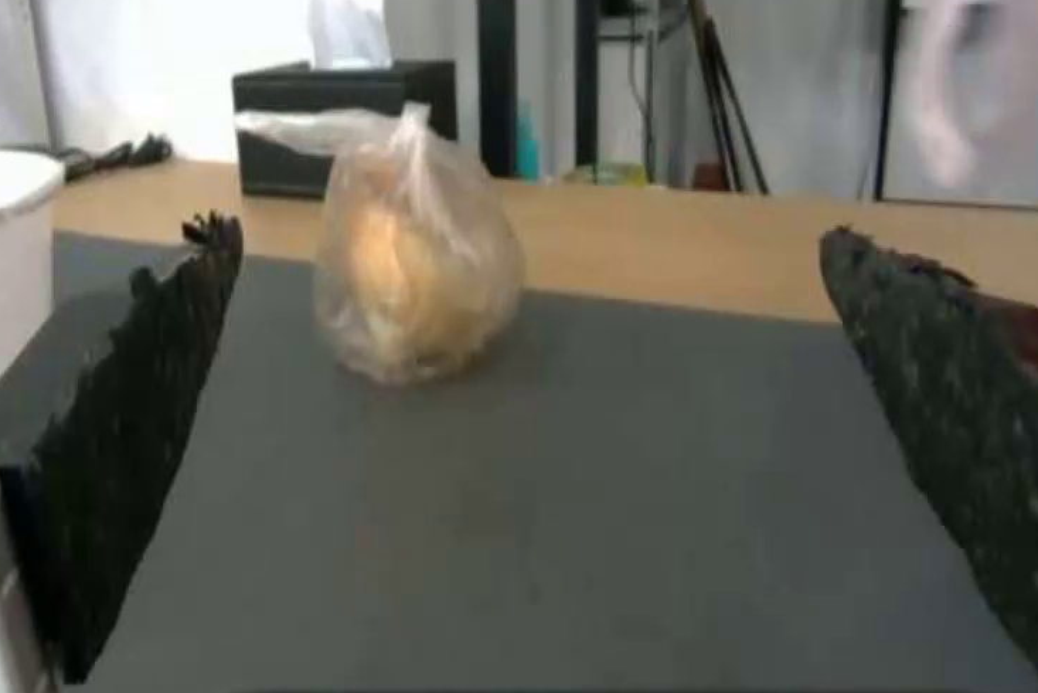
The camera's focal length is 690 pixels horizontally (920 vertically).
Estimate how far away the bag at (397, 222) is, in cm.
35.8
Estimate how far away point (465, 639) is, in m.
0.24
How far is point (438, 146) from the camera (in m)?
0.33
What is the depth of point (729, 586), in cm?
24.9
